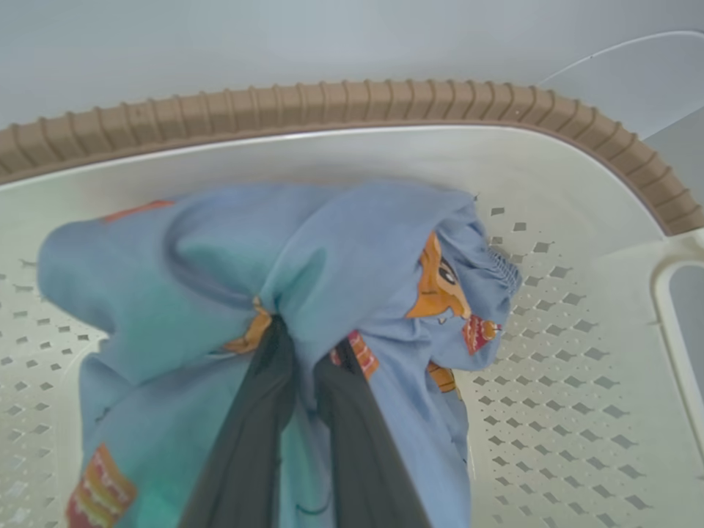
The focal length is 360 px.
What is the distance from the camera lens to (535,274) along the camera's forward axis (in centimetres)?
15.5

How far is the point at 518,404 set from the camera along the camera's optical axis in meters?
0.185

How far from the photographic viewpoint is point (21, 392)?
0.137 meters

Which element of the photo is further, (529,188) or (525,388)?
(525,388)

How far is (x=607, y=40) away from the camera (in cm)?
13.5

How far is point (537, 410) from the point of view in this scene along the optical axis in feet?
0.581

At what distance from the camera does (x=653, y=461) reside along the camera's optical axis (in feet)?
0.444

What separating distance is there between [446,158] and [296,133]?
48mm

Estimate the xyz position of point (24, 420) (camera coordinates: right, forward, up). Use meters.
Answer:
(-0.145, 0.142, -0.070)

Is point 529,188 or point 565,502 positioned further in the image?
point 565,502

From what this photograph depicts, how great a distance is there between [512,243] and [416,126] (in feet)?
0.253

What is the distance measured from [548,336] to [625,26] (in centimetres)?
12.1

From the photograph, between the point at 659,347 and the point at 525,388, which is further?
the point at 525,388

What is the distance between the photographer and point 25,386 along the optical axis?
0.138 metres

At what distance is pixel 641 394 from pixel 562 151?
9.6 cm

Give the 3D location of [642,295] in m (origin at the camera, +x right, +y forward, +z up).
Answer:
(0.097, 0.126, -0.011)

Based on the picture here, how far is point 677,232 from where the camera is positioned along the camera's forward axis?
111mm

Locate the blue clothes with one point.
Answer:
(317, 264)
